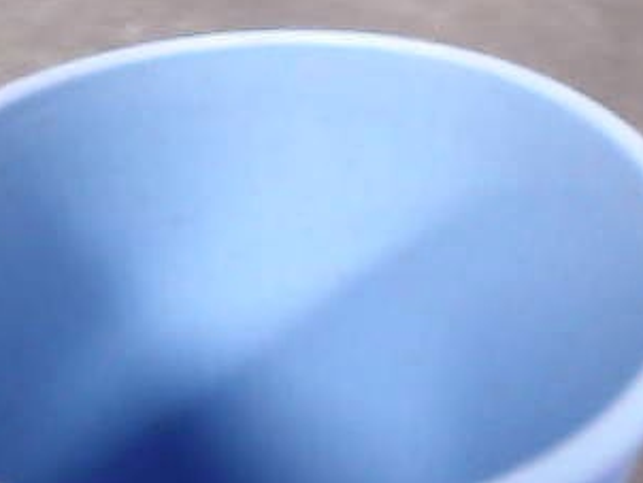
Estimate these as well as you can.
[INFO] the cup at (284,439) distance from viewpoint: 13.9 cm
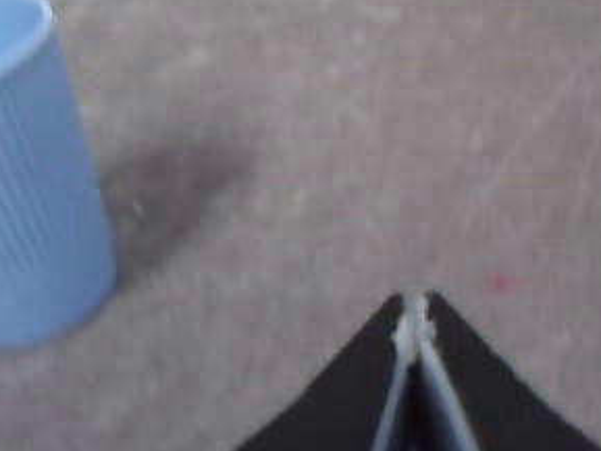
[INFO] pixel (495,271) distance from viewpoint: 31.8 cm
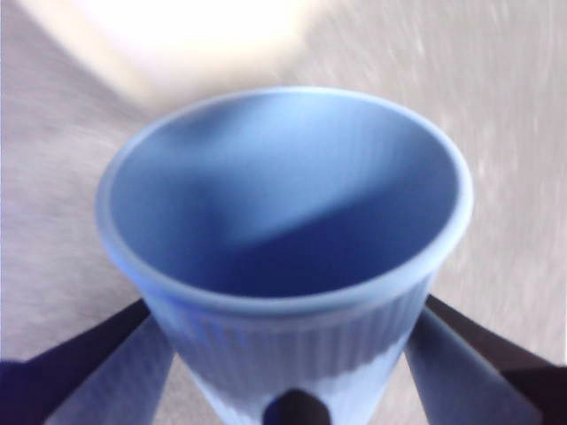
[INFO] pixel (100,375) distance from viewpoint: 5.6 cm
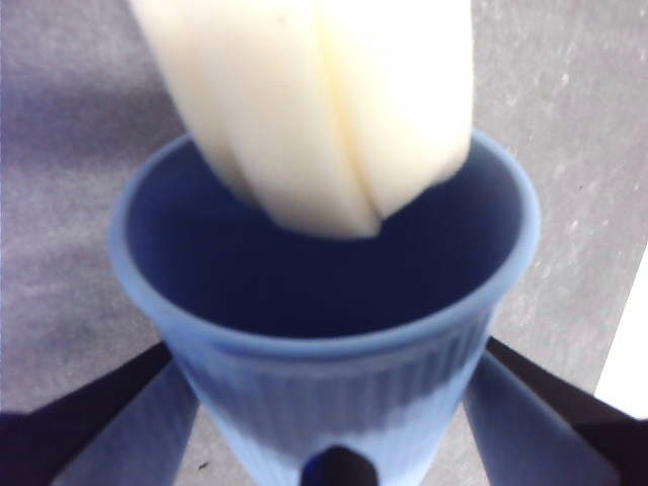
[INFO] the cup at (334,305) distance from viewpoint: 15.3 cm
